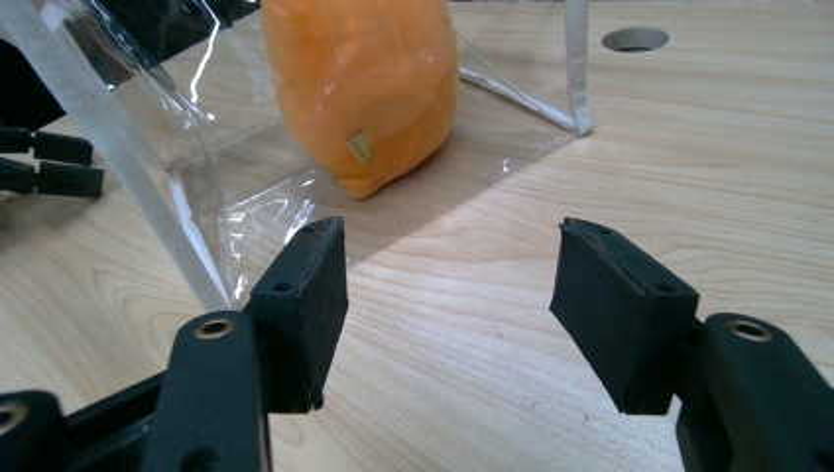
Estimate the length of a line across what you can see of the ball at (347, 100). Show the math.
Actual size ≈ 10.2 cm
Endpoints: (278, 100), (457, 100)
Size in pixels = 457 - 278 = 179 px
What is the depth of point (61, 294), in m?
0.26
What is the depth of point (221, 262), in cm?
25.4
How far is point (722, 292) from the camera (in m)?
0.18
